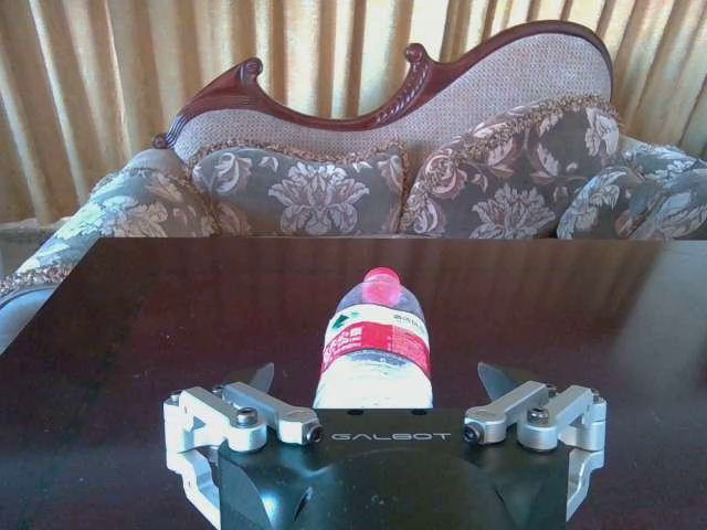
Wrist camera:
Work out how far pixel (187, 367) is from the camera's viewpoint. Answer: 12.2 in
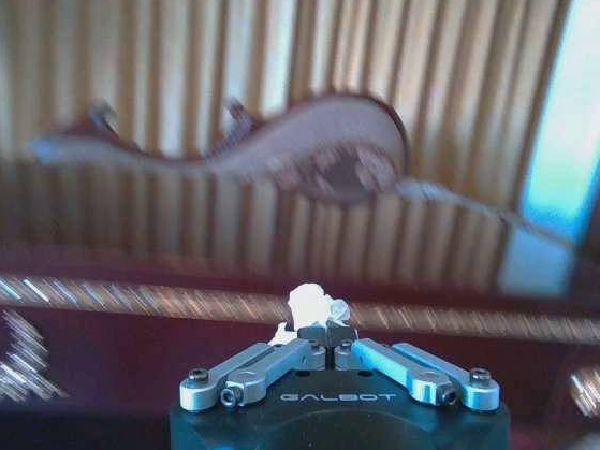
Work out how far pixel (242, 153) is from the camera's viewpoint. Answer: 74.4 in
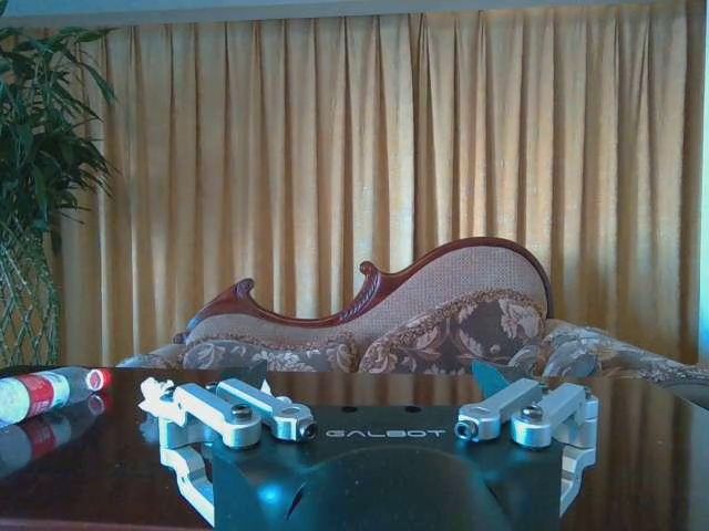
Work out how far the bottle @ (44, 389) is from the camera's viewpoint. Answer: 22.8 in
